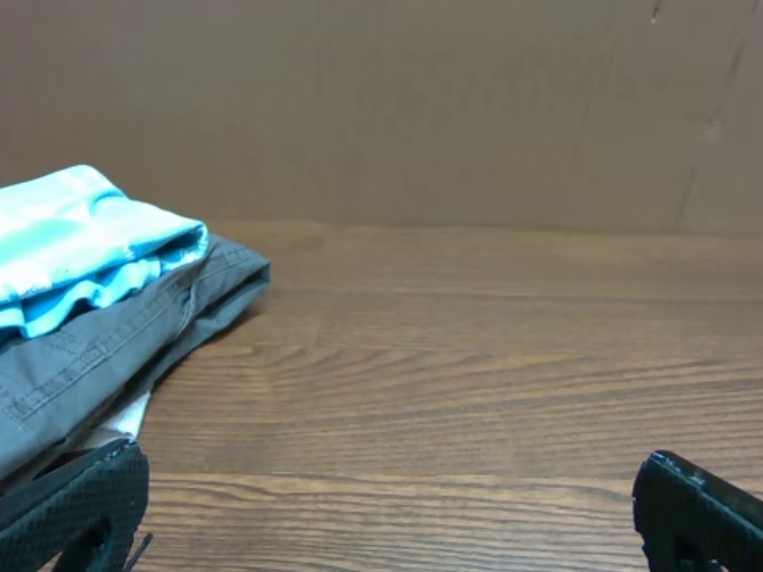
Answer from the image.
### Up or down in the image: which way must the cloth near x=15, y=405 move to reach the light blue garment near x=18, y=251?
Up.

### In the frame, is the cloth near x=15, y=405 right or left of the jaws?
Left.

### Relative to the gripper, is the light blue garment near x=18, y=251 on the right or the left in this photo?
Left.

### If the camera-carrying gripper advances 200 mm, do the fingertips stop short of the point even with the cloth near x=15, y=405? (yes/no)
No.

